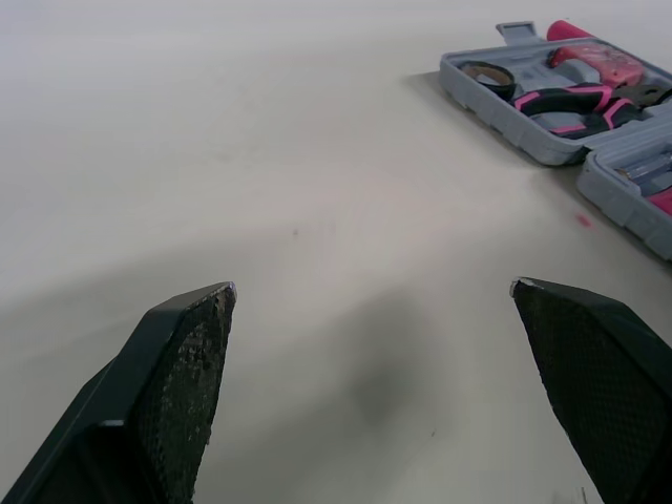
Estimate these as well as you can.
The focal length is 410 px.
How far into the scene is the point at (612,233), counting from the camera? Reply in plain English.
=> Roughly 211 millimetres.
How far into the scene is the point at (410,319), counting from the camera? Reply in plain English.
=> Roughly 151 millimetres.
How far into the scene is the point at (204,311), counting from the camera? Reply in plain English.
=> Roughly 81 millimetres.
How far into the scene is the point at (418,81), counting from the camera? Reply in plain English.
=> Roughly 304 millimetres.
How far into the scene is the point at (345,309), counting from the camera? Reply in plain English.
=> Roughly 151 millimetres.
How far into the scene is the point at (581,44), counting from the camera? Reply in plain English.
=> Roughly 347 millimetres.
